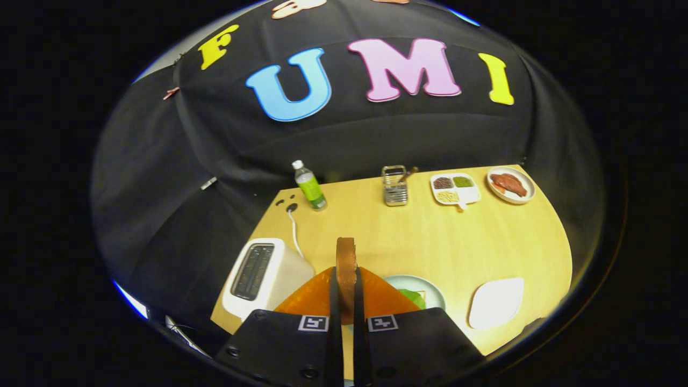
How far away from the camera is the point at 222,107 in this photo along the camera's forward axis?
53.9 cm

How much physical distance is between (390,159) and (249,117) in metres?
0.643

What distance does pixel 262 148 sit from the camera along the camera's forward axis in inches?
28.07

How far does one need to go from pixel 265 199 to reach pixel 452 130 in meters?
1.039

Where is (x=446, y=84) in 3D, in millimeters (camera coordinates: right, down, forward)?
(337, -461, 406)

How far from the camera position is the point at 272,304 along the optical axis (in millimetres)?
224

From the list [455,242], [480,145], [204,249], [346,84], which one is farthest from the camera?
[204,249]

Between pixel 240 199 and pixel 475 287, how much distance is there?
3.836 feet

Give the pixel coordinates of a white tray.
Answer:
(495, 302)

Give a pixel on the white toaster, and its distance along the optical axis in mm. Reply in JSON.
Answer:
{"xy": [263, 274], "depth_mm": 264}

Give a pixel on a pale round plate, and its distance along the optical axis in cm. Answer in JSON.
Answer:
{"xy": [424, 287], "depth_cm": 30.1}

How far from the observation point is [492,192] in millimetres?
444

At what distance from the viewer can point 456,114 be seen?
486 millimetres

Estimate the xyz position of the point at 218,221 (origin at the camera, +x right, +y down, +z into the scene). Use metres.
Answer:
(-0.769, 0.142, 0.820)

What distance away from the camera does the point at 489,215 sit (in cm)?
38.9

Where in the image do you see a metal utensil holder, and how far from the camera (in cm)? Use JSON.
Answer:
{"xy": [395, 186], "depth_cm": 54.4}

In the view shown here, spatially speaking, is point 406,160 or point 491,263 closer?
point 491,263

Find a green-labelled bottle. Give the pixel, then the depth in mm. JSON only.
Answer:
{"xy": [311, 185], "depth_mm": 581}

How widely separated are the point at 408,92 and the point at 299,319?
2.195 feet

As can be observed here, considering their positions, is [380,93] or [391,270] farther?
[380,93]

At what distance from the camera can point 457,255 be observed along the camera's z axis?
35.1 centimetres

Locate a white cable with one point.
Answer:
(294, 231)

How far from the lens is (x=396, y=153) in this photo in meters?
0.658
